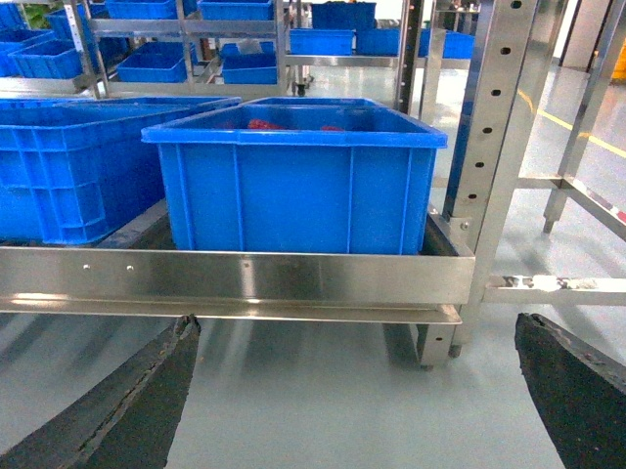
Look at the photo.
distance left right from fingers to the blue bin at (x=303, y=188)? The arm's lateral step to align the jaws with the blue bin at (x=303, y=188) is 3.3 cm to the left.
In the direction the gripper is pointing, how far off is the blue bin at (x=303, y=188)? Along the tool axis, the blue bin at (x=303, y=188) sits beyond the tool tip by 36.2 cm.
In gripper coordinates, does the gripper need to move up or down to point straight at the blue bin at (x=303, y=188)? To aim directly at the blue bin at (x=303, y=188), the end effector must shift, in its own frame, down.
